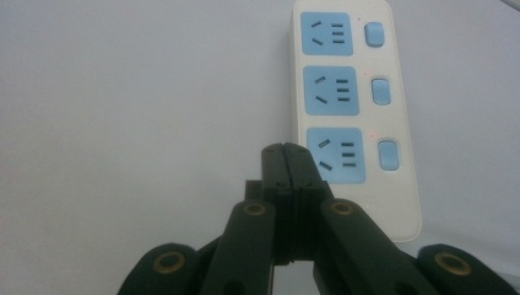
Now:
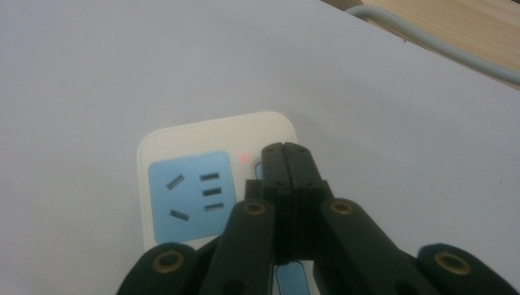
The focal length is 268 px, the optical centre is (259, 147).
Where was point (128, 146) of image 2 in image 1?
[269, 17]
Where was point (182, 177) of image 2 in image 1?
[320, 22]
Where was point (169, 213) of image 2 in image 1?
[311, 39]
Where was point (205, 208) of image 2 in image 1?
[333, 41]
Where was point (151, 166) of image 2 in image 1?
[302, 13]
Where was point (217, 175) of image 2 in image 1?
[342, 25]
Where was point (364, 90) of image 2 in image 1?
[435, 12]
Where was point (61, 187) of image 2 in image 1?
[226, 33]
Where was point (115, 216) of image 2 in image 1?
[258, 56]
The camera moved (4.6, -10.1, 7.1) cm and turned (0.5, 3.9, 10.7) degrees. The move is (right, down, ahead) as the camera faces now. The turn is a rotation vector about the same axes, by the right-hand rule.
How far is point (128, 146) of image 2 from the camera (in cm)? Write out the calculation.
In image 1: (269, 17)
Lens distortion: small
Corrected for the turn = (269, 17) rotated by (-0.5, -3.9, -10.7) degrees = (227, 22)
Disparity in y = 22 − 146 = -124 px
Pixels from centre = 22 − 147 = -125 px
Depth = (focal length × move down − pixels from centre × move ahead) ÷ disparity = (268 × (-10.1) − (-125) × 7.1) ÷ (-124) = (-2706.8 − (-887.5)) ÷ (-124) = -1819.3 ÷ (-124) = 14.7 cm
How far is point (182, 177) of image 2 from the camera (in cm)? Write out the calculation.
In image 1: (320, 22)
Lens distortion: small
Corrected for the turn = (320, 22) rotated by (-0.5, -3.9, -10.7) degrees = (277, 19)
Disparity in y = 19 − 177 = -158 px
Pixels from centre = 19 − 147 = -128 px
Depth = (focal length × move down − pixels from centre × move ahead) ÷ disparity = (268 × (-10.1) − (-128) × 7.1) ÷ (-158) = (-2706.8 − (-908.8)) ÷ (-158) = -1798 ÷ (-158) = 11.4 cm
